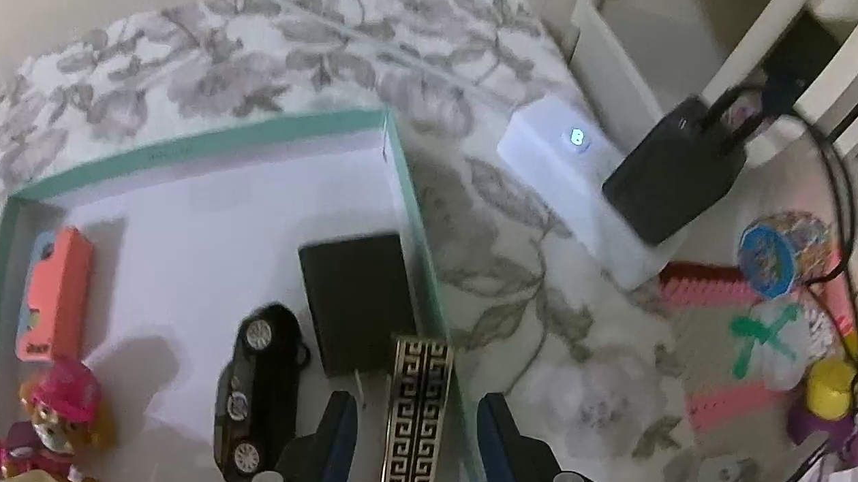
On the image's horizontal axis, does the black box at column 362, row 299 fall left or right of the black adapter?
left

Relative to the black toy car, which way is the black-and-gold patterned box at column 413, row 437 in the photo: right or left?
right

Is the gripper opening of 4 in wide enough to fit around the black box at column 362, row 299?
yes

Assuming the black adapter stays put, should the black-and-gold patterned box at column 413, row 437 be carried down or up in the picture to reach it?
up

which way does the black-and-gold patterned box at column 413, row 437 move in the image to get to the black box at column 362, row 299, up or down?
up

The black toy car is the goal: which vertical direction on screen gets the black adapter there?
down

